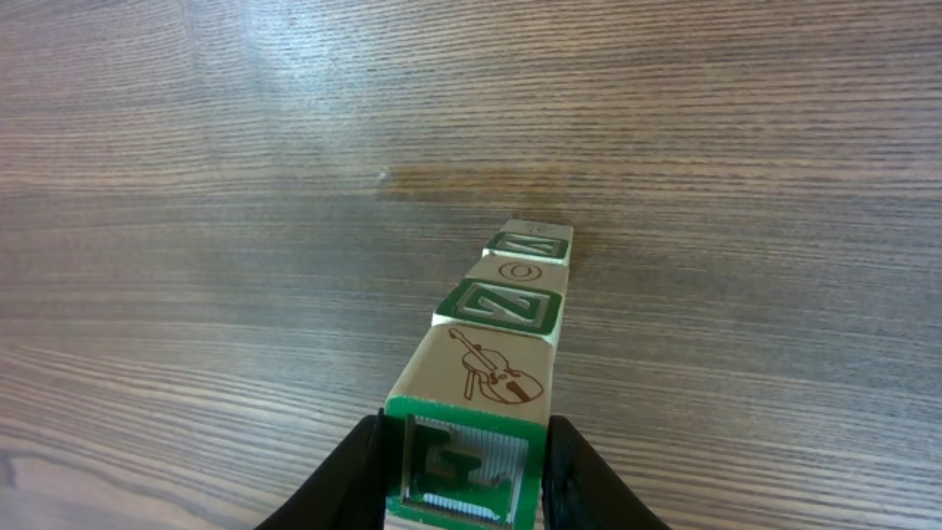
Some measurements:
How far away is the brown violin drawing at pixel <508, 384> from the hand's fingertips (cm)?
Looks like 1.4 centimeters.

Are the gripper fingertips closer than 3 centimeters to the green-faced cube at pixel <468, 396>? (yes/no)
yes

